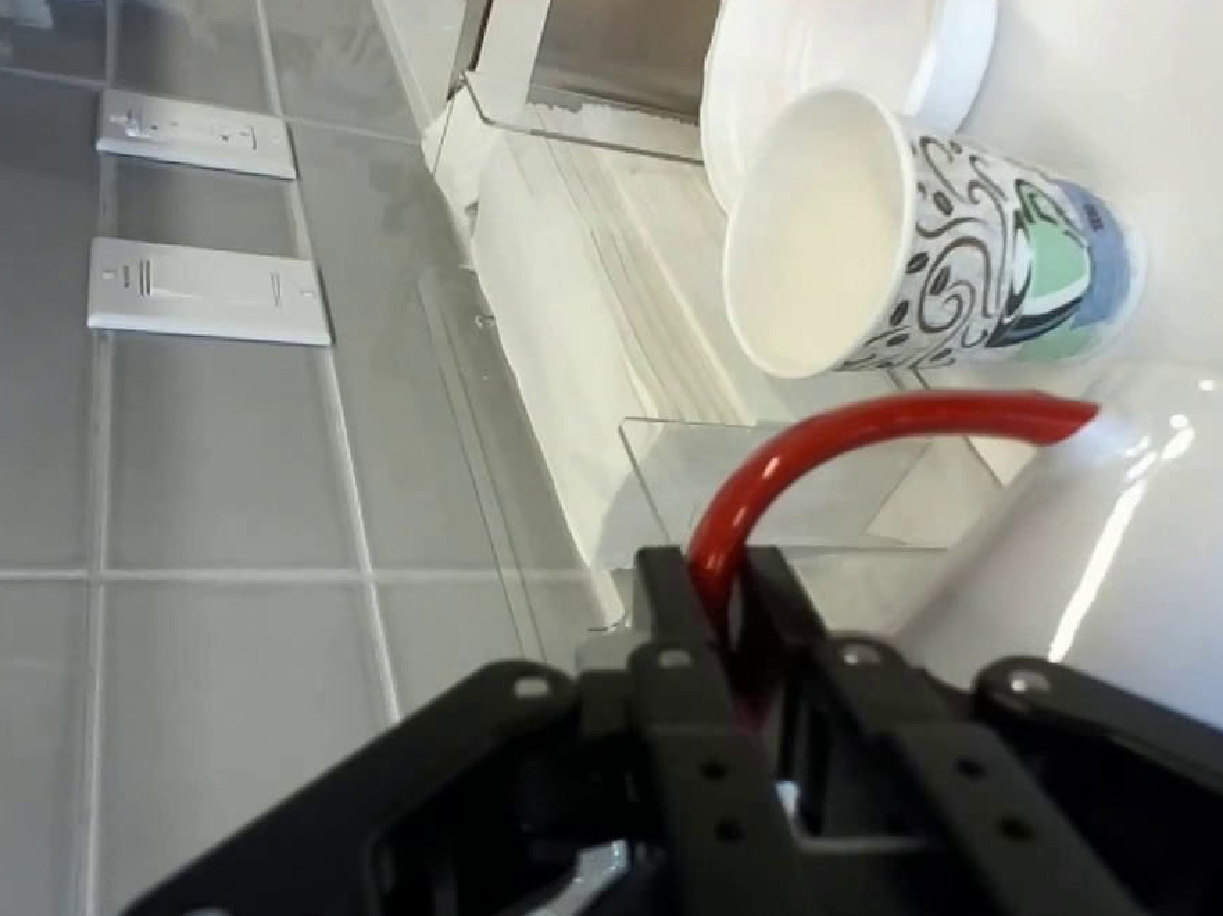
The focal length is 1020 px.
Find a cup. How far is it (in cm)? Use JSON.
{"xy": [922, 256], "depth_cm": 27.7}
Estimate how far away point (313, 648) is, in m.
0.392
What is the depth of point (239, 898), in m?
0.087
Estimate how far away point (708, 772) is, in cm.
9.7
